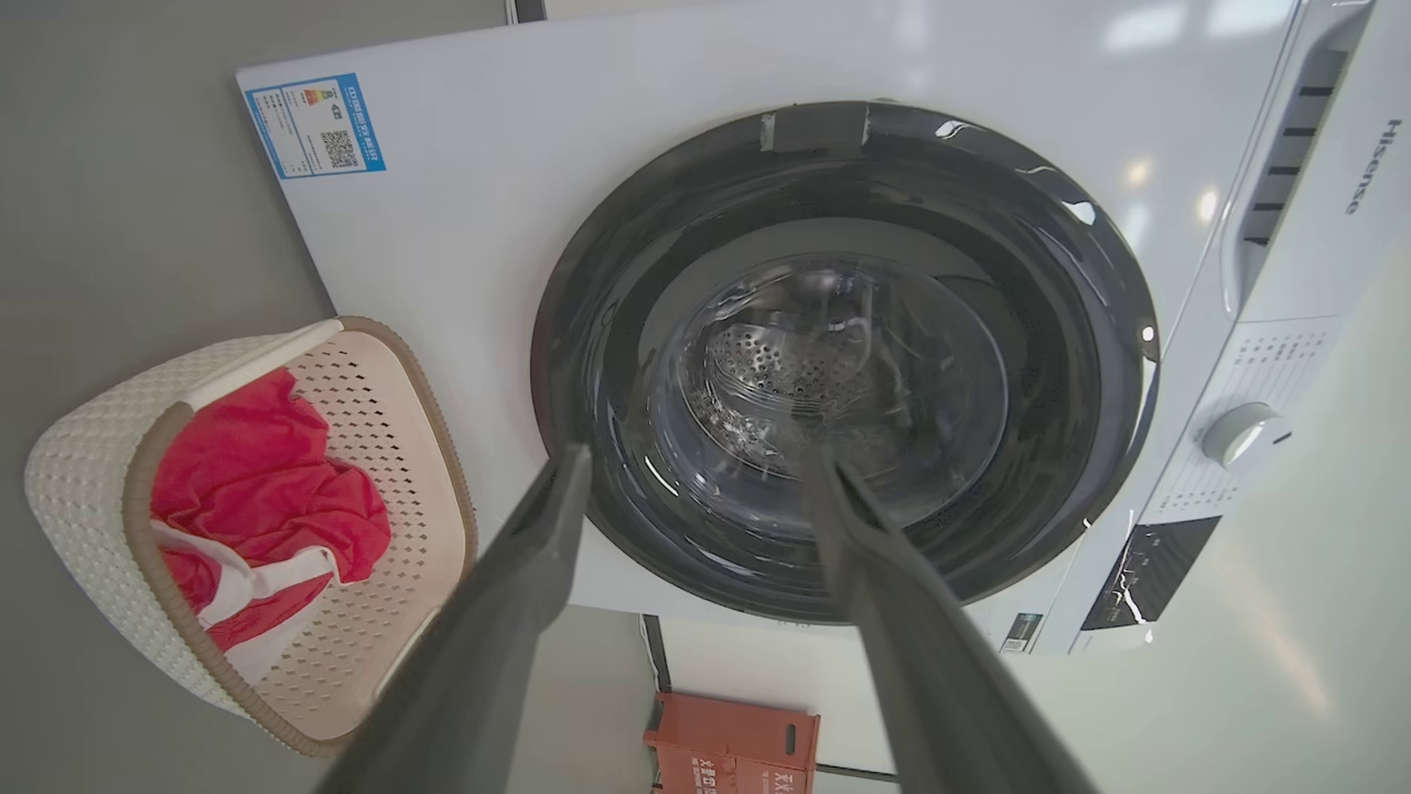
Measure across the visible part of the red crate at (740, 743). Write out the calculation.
Physical span ≈ 44.5 cm
Edge pixels: (646, 743), (816, 743)
Apparent span = 816 - 646 = 170 px
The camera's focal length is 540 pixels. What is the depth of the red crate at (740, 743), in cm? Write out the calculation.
Distance from the camera = focal length × physical span / apparent span = 540 × 44.5 / 170 = 141.4 cm
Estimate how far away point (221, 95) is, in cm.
40.1
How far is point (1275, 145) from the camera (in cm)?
29.6
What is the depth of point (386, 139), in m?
0.408
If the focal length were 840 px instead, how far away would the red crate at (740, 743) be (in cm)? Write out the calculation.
Distance from the camera = focal length × physical span / apparent span = 840 × 44.5 / 170 = 219.9 cm
